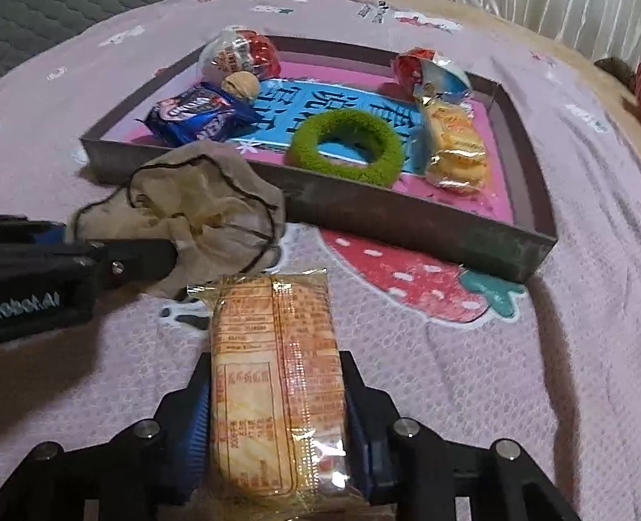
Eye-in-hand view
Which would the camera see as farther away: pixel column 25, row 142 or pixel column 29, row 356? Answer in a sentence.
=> Of pixel column 25, row 142 and pixel column 29, row 356, the more remote from the camera is pixel column 25, row 142.
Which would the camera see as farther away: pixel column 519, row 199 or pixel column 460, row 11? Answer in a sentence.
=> Of pixel column 519, row 199 and pixel column 460, row 11, the more remote from the camera is pixel column 460, row 11.
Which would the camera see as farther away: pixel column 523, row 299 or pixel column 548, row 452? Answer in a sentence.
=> Of pixel column 523, row 299 and pixel column 548, row 452, the more remote from the camera is pixel column 523, row 299.
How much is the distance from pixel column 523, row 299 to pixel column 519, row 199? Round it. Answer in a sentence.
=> A string stretched from pixel column 523, row 299 to pixel column 519, row 199 would measure 8 cm.
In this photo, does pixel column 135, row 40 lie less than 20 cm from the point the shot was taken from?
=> no
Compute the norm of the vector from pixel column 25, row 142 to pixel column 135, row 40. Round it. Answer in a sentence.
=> Pixel column 25, row 142 and pixel column 135, row 40 sit about 29 cm from each other.
